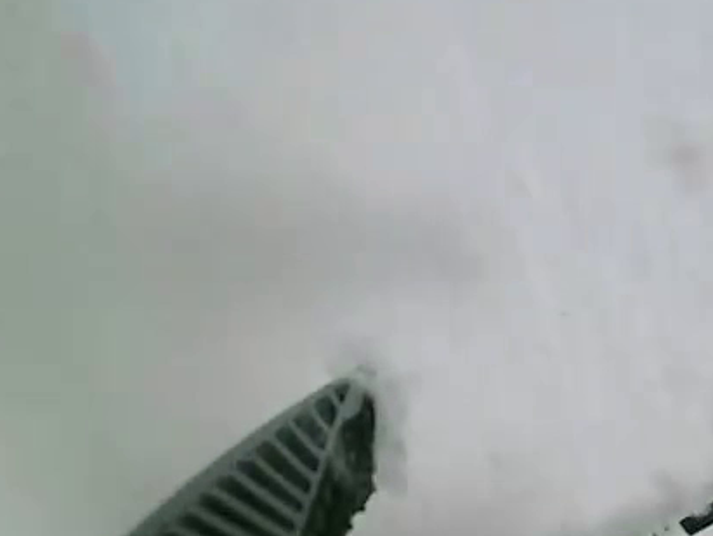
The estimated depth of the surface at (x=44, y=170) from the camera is 20 cm.
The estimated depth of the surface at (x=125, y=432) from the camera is 22 cm.
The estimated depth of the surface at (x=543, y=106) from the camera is 18 cm.
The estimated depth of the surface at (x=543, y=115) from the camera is 18 cm.
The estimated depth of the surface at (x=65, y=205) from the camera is 20 cm.
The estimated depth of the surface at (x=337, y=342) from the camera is 20 cm.
